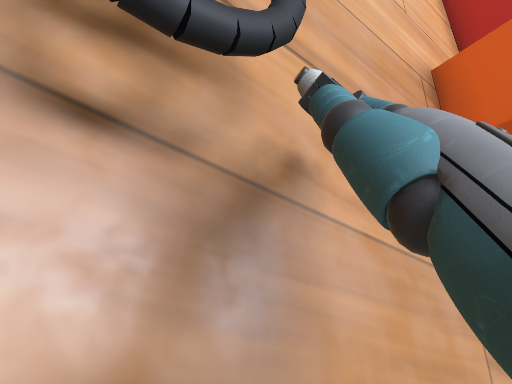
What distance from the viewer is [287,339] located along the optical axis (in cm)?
16.2

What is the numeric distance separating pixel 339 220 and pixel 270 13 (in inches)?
5.25

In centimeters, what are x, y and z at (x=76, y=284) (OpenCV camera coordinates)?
(-6.2, 3.2, 11.8)

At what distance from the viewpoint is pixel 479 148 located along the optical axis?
7.1 cm

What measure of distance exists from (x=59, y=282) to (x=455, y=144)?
0.124 meters

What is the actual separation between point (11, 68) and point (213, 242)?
106 mm

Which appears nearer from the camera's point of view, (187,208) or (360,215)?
(187,208)

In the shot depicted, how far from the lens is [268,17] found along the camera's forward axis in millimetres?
128

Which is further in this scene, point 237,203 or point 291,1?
point 237,203

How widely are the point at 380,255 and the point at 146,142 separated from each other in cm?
16.9

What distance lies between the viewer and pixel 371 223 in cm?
24.1

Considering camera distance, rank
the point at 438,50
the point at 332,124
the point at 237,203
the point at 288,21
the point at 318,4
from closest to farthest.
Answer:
1. the point at 332,124
2. the point at 288,21
3. the point at 237,203
4. the point at 318,4
5. the point at 438,50

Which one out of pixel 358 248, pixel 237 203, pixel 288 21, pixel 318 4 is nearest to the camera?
pixel 288 21

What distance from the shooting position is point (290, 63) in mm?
255

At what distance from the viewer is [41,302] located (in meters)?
0.110

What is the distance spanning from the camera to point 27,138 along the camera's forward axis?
126mm

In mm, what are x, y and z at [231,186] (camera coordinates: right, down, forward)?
(-13, -3, 176)

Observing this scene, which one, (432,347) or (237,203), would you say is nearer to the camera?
(237,203)

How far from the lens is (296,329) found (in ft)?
0.550

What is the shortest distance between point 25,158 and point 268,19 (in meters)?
0.101

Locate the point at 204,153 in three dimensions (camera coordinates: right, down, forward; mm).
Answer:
(-26, -19, 173)

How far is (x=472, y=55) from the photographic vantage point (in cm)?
41.7

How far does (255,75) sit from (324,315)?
0.152 metres
